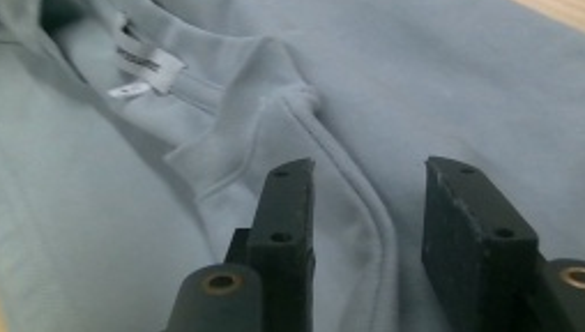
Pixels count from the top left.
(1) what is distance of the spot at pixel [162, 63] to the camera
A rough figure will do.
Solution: 22 centimeters
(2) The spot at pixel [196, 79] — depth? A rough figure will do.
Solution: 21 centimeters
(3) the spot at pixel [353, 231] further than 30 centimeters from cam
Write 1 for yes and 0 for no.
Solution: 0
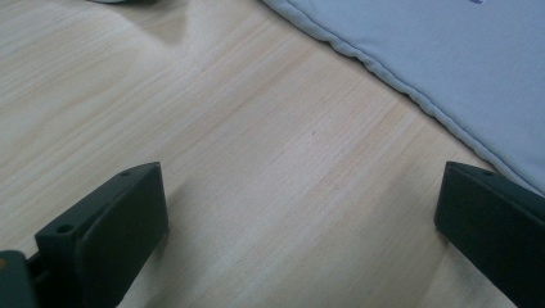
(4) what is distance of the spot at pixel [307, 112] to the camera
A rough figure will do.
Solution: 12 centimeters
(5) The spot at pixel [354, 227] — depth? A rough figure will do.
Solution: 10 centimeters
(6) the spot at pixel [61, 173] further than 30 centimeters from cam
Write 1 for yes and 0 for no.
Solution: 0
